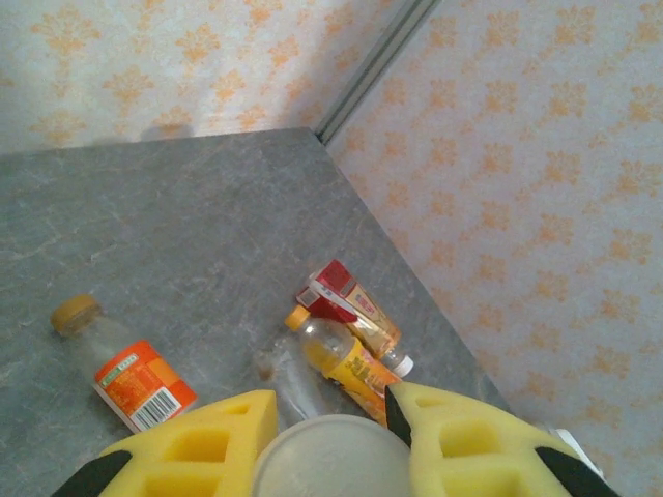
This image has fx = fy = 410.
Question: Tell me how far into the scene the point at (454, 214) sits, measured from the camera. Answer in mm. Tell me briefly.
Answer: Roughly 722 millimeters.

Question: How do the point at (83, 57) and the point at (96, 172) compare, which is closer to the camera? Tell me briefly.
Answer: The point at (83, 57) is closer to the camera.

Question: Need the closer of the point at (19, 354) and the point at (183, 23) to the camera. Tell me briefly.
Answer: the point at (19, 354)

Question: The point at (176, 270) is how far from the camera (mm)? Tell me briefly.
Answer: Roughly 491 millimeters.

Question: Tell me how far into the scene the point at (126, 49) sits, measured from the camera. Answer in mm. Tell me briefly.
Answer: It's 436 millimeters away.

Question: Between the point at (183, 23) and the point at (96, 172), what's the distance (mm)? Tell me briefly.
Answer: Approximately 208 millimeters.

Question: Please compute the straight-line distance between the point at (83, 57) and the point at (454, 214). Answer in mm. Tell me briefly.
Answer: Roughly 583 millimeters.

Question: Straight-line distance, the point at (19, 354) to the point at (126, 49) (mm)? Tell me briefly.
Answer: About 325 millimeters.

